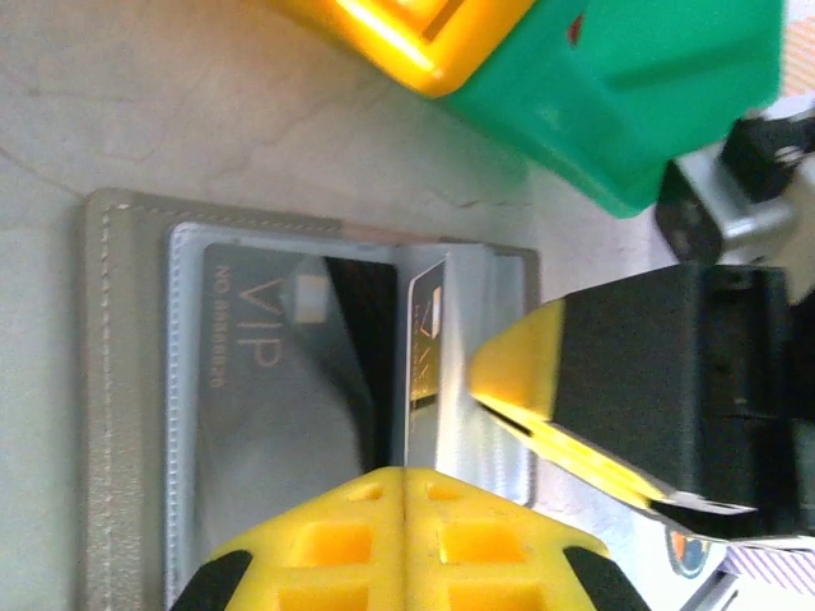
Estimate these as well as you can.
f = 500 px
[request] Project the centers of the dark VIP card at <274, 383> and the credit card at <429, 336> onto the image's horizontal axis. Which end of the resulting interval, right or left, comes from the credit card at <429, 336>?
[reply] right
[request] If a bug swapped left and right in a detector, which object would it wrongly call the right one, the credit card at <429, 336> or the dark VIP card at <274, 383>?
[reply] the dark VIP card
